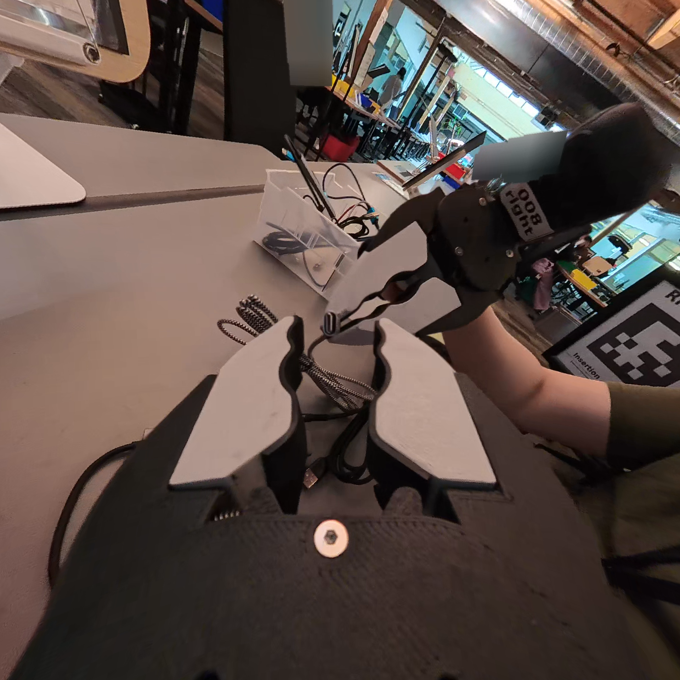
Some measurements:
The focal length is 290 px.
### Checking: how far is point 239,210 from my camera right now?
That's 473 mm.

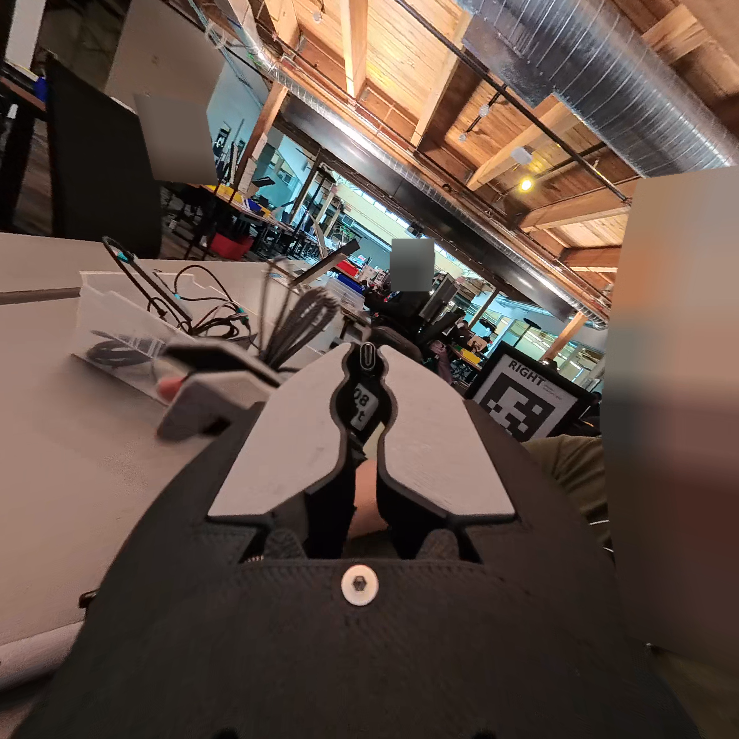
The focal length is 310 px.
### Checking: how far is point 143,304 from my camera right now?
That's 450 mm.

